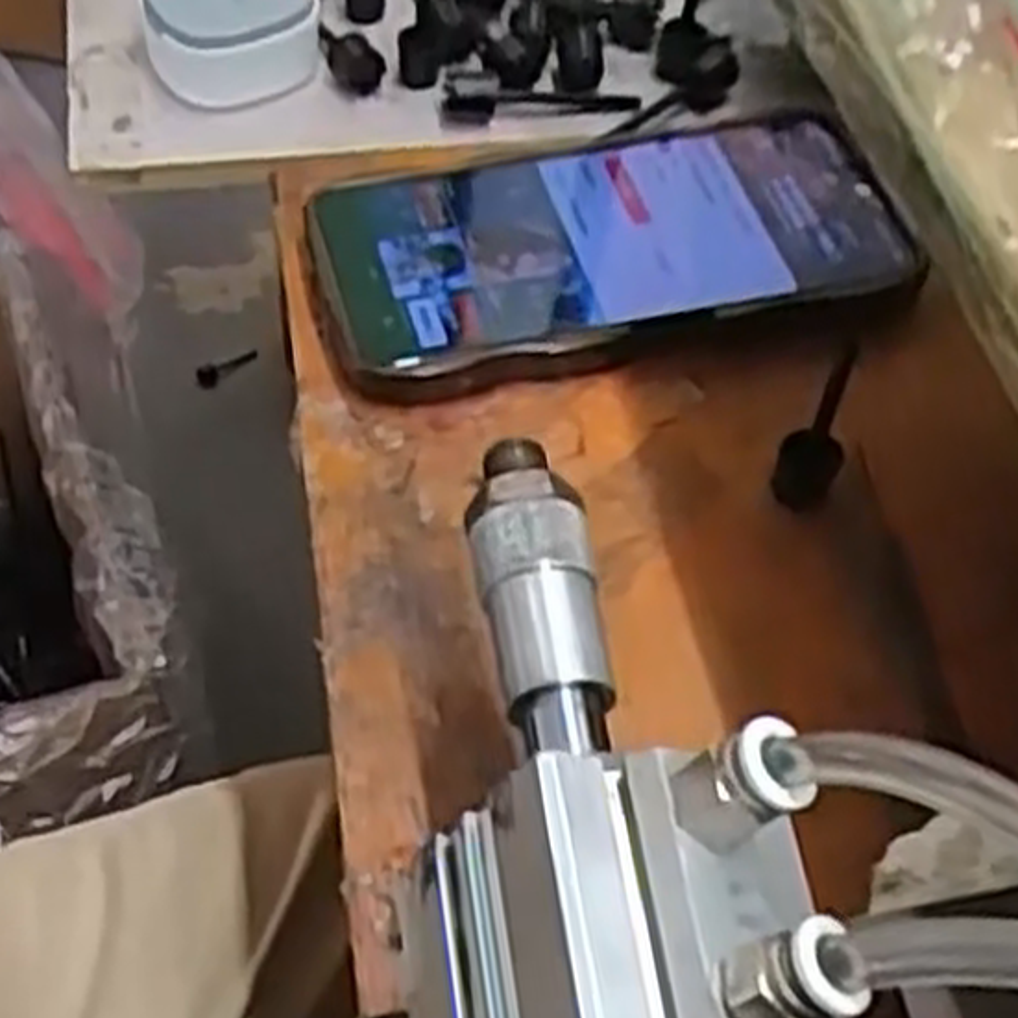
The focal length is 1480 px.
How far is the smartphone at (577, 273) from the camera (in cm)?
41.8
